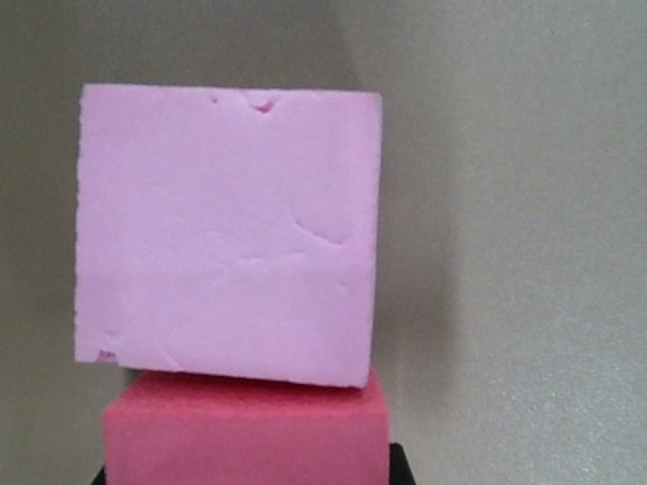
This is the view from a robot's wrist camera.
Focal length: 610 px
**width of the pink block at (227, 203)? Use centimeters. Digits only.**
6.3

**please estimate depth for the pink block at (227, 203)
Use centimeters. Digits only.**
12.5

